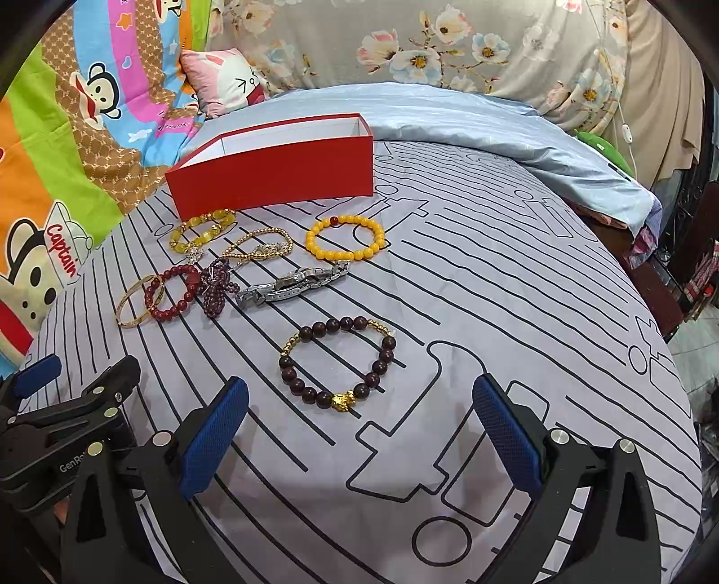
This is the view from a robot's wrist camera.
If you stretched a string from the open red box at [274, 173] straight to the light blue quilt at [472, 126], how long would it be, in centimeters? Between the open red box at [274, 173] and the light blue quilt at [472, 126], the distance is 45.4cm.
Which has more distance from the camera: the light blue quilt at [472, 126] or the gold charm at [342, 402]? Of the gold charm at [342, 402] and the light blue quilt at [472, 126], the one sitting further away is the light blue quilt.
If you measured straight from the gold charm at [342, 402] to the silver watch at [292, 285] with a ruler, what would you get, in centimeters? In the real scene, the gold charm at [342, 402] and the silver watch at [292, 285] are separated by 8.7cm, point to point.
Could you estimate how far pixel [487, 186] is from the camera, in centimeters? In this image, the depth of pixel [487, 186] is roughly 29.9cm.
Hey, which is nearer the camera, the open red box at [274, 173] or the silver watch at [292, 285]? Of the open red box at [274, 173] and the silver watch at [292, 285], the lower depth value goes to the silver watch.
Work out how far the pink pillow at [225, 81] is from the camera's viewpoint. In centimeters, please. Seen from the camera, the pink pillow at [225, 81] lies at a depth of 68.8cm.
Find the depth of pixel [372, 374]. In centimeters, please. The camera sees pixel [372, 374] at a depth of 13.8cm.
